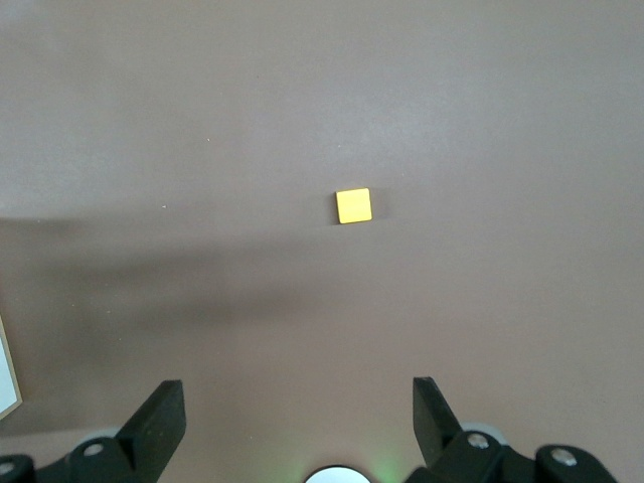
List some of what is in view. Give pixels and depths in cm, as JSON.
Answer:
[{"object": "block", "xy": [354, 205], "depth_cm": 63.1}]

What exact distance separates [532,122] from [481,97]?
0.095 meters

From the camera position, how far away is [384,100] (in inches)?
24.83

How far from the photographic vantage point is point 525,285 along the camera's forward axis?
67.9cm

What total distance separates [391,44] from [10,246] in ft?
2.414

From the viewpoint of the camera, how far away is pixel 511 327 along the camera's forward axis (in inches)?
27.23

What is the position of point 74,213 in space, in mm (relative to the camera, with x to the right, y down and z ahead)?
(-431, -51, 667)

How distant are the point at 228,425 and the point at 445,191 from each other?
1.905ft

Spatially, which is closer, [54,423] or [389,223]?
[389,223]

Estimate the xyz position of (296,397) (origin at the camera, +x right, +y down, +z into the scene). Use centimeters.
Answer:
(-5.2, 28.7, 71.9)

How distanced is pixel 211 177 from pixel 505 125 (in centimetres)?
49.4

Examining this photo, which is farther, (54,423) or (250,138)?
(54,423)

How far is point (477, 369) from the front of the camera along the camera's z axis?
2.316ft

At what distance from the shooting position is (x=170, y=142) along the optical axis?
2.117ft

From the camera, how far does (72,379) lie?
2.357 ft

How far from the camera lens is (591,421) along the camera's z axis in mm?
720

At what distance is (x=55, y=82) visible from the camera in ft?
2.071
